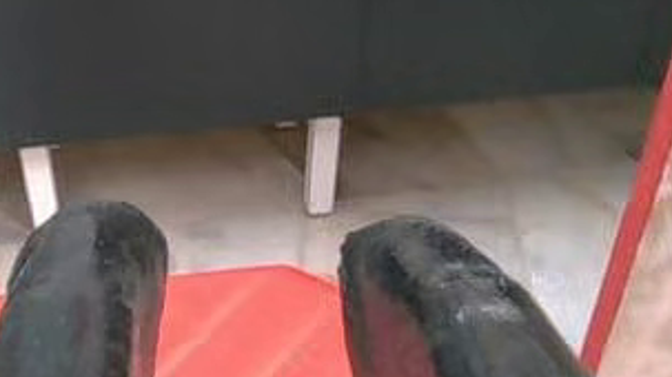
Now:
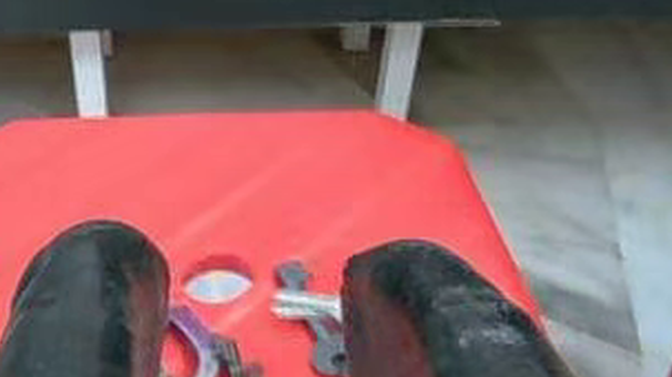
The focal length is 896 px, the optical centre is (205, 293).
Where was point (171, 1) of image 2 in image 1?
[110, 115]
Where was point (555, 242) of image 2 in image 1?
hidden
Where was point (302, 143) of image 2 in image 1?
[225, 302]
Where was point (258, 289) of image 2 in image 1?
out of view
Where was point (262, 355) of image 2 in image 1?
out of view
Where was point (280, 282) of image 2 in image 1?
out of view
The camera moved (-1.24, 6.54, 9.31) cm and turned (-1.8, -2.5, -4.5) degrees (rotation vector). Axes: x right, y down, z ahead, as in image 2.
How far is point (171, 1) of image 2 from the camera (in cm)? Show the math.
Match in image 1: (110, 115)
Lens distortion: small
Corrected for the turn = (110, 115) rotated by (1.8, 2.5, 4.5) degrees = (164, 81)
Shift in y = 81 - 1 = 80 px
Pixels from centre = 81 - 293 = -212 px
Depth = (focal length * move down - pixels from centre * move ahead) / shift = (896 * 6.54 - (-212) * 9.31) / 80 = (5859.84 - (-1973.72)) / 80 = 7833.56 / 80 = 97.9 cm
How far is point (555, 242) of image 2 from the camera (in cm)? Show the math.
Match in image 1: hidden, so can't triangulate
Depth by eye ~ 105.7 cm
